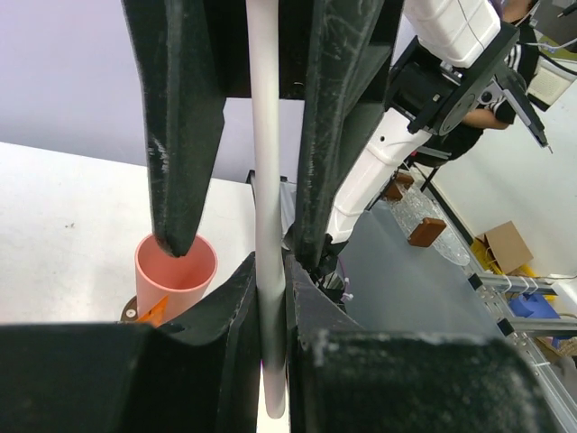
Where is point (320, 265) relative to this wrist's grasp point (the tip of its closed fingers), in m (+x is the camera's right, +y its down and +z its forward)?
(0.057, 0.051, 0.392)

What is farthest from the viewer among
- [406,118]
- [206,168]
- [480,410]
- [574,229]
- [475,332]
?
[574,229]

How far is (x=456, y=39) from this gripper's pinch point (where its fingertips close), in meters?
0.314

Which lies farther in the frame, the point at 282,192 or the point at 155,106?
the point at 282,192

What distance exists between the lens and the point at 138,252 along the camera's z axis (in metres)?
0.372

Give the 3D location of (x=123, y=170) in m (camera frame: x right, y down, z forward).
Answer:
(-0.313, -0.096, 0.680)

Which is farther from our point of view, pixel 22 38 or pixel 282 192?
pixel 282 192

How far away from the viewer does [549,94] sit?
227.3 cm

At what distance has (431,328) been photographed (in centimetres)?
67.5

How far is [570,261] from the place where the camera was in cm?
212.4

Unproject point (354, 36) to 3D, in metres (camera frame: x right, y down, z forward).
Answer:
(0.016, -0.043, 0.082)

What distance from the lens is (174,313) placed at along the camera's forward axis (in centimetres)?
38.9

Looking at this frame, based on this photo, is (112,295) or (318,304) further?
(112,295)

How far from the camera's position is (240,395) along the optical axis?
6.1 centimetres

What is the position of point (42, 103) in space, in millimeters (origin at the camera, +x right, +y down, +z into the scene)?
(-433, -208, 622)

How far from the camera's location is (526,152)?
2391 millimetres

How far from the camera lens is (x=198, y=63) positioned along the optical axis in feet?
0.327

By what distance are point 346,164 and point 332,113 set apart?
0.037m

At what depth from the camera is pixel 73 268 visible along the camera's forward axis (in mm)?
500

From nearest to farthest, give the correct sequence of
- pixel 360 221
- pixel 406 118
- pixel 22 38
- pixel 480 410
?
1. pixel 480 410
2. pixel 406 118
3. pixel 22 38
4. pixel 360 221

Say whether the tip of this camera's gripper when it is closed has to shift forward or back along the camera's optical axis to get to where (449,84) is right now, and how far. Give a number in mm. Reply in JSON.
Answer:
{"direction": "forward", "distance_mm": 242}

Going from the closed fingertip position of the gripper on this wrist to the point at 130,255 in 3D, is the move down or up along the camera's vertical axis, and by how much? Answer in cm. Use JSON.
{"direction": "down", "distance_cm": 3.7}

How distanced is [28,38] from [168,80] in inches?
25.72

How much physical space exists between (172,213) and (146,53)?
39 millimetres

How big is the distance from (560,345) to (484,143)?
2.164 metres

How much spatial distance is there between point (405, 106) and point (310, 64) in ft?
1.271

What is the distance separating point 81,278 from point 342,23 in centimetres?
52.5
